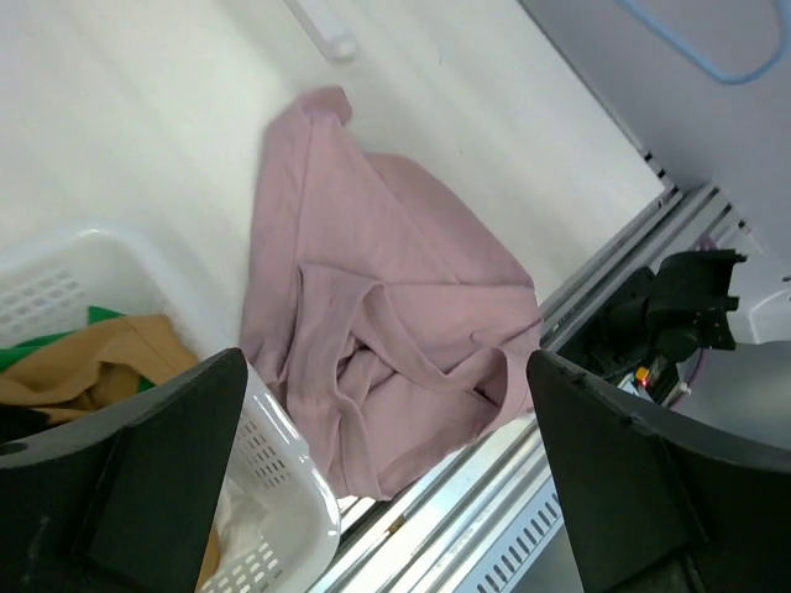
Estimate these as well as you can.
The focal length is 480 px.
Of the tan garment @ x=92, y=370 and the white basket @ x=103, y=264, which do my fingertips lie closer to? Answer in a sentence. Between the tan garment @ x=92, y=370 and the white basket, the closer to the fingers is the tan garment.
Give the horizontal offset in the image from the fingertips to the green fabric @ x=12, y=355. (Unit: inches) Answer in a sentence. The horizontal offset in the image from the tool tip to the green fabric @ x=12, y=355 is 9.3in to the left.
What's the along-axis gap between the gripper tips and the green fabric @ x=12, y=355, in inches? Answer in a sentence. The along-axis distance from the fingertips to the green fabric @ x=12, y=355 works out to 3.2in.
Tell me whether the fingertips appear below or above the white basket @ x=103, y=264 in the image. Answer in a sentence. The fingertips appear below the white basket @ x=103, y=264 in the image.
